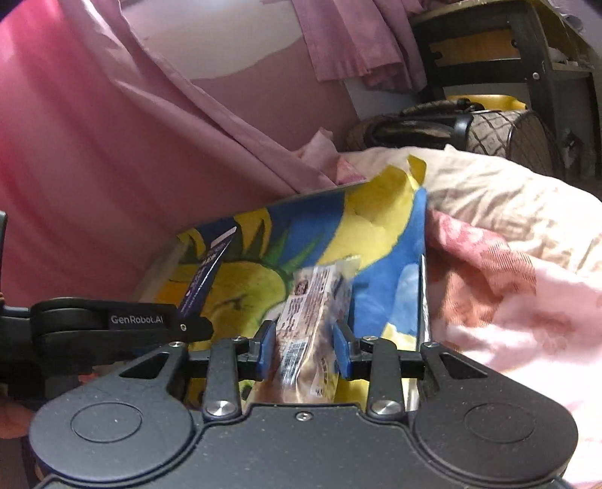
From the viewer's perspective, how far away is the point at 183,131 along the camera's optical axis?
28.1cm

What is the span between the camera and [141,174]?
0.358 metres

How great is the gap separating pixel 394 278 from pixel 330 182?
164 mm

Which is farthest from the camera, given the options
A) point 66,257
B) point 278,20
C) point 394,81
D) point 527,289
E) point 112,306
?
point 394,81

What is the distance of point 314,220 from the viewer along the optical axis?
1.030ft

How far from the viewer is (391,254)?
232 mm

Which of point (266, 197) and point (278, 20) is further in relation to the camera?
point (278, 20)

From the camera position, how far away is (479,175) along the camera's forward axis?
20.4 cm

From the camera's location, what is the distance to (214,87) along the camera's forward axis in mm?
428

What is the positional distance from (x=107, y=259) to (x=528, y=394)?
1.630 ft

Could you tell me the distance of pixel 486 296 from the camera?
0.164 m

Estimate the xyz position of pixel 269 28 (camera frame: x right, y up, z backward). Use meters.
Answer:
(-0.069, 0.465, -0.422)

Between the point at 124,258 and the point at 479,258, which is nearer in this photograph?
the point at 479,258

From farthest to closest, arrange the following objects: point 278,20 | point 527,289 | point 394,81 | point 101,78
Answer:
point 394,81 → point 278,20 → point 101,78 → point 527,289

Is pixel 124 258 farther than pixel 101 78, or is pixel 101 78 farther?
pixel 124 258

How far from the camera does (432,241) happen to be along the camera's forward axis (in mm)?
206

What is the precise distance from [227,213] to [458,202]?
0.300 m

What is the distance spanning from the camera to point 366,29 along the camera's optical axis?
15.42 inches

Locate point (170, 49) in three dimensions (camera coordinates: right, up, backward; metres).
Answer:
(-0.247, 0.387, -0.364)

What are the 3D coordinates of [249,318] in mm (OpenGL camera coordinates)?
(-52, -57, -260)

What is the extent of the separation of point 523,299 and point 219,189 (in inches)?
14.47

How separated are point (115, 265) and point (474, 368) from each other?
18.70 inches

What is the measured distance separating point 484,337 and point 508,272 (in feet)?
0.145
